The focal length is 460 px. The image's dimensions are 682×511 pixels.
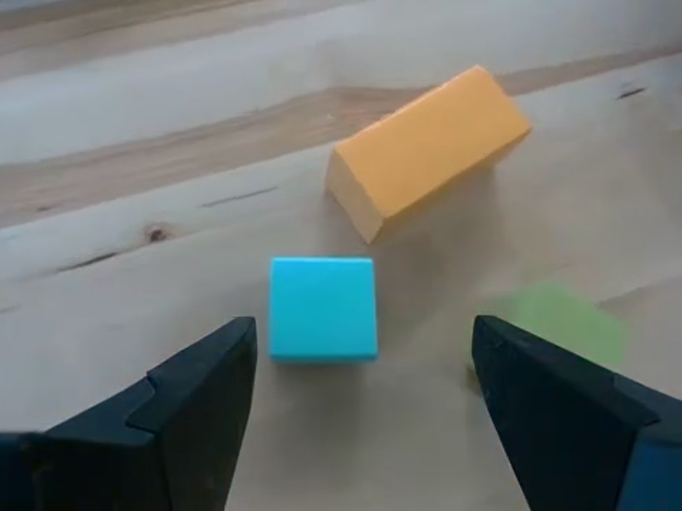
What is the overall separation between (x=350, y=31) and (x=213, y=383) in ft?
0.523

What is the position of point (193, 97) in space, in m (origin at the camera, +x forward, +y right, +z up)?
(0.172, -0.056, 0.060)

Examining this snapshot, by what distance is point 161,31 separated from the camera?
0.177 metres

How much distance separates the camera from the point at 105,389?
0.145m

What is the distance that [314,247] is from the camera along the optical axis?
163 mm

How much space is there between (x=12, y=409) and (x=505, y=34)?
0.750 feet

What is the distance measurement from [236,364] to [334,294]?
0.051m

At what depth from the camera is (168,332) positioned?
15.1 cm

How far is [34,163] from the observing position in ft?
0.525

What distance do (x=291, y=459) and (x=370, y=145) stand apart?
10.3 centimetres

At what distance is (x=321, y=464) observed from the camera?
0.146 meters

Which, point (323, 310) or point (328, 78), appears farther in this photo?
point (328, 78)

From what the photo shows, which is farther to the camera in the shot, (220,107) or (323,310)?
(220,107)

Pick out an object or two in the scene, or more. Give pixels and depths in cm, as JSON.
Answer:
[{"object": "orange bar", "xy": [431, 146], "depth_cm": 14.7}, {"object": "teal cube", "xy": [323, 307], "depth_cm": 13.1}, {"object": "lime block", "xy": [566, 325], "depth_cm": 13.7}]

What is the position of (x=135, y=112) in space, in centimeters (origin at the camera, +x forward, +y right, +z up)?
(16.8, -7.6, 5.3)

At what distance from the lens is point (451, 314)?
16.2cm

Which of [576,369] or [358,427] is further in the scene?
[358,427]

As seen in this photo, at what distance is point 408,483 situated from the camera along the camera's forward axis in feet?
0.484
